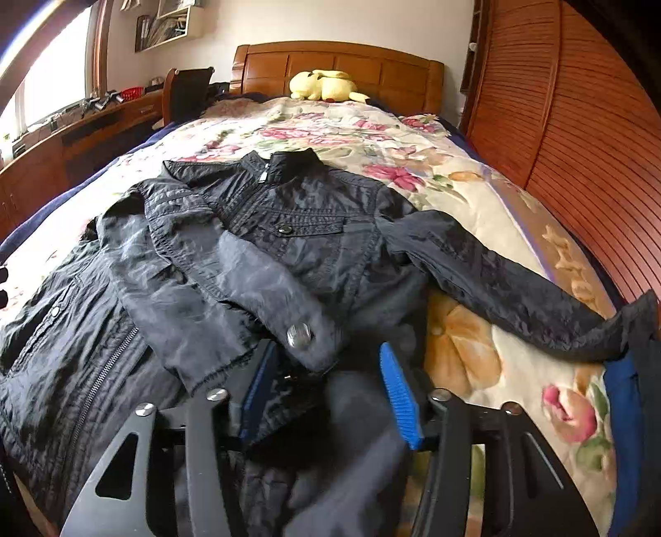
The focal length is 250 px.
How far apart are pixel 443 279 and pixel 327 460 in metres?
0.23

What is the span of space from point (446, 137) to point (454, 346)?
4.098 feet

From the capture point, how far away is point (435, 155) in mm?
641

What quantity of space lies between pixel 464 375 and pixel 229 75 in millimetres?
2075

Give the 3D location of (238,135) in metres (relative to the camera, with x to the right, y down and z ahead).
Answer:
(-0.324, -0.519, 0.740)

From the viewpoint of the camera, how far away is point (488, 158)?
0.90 m

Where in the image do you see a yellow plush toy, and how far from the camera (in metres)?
(324, 84), 1.111 metres

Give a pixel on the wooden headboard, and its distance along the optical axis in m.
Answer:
[339,66], 1.191 m

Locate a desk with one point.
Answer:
(74, 132)

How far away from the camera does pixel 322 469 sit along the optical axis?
13.9cm

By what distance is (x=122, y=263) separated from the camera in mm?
244

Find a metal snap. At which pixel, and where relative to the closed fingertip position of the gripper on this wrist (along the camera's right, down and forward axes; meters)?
[299, 335], offset (-0.024, 0.000, 0.047)

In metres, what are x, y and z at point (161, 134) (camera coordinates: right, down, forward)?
(-0.753, -0.659, 0.791)

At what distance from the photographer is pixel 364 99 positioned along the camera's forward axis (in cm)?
114.3

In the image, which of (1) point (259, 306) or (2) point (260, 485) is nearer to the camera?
(2) point (260, 485)

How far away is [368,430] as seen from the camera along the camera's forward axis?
6.18 inches

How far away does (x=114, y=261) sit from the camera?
0.25 metres

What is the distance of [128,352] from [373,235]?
31.5cm

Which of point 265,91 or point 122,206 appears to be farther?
point 265,91

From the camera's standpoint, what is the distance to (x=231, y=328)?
7.10 inches

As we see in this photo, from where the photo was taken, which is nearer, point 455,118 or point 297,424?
point 297,424
